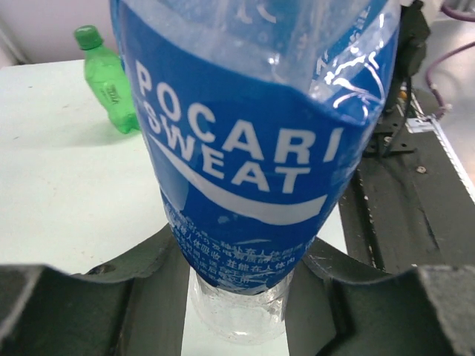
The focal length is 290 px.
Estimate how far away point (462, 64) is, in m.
0.487
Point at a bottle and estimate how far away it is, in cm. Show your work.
Pixel: (105, 74)
Edge pixels: (85, 26), (127, 133)
Apparent size = √((127 - 85)² + (133 - 26)²) = 115 px
Physical size ≈ 16.0 cm
Distance from the camera = focal length × physical size / apparent size = 290 × 16.0 / 115 = 40.3 cm
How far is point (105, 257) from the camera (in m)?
0.345
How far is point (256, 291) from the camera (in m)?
0.096
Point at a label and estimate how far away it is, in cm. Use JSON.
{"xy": [254, 159], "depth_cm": 5.5}
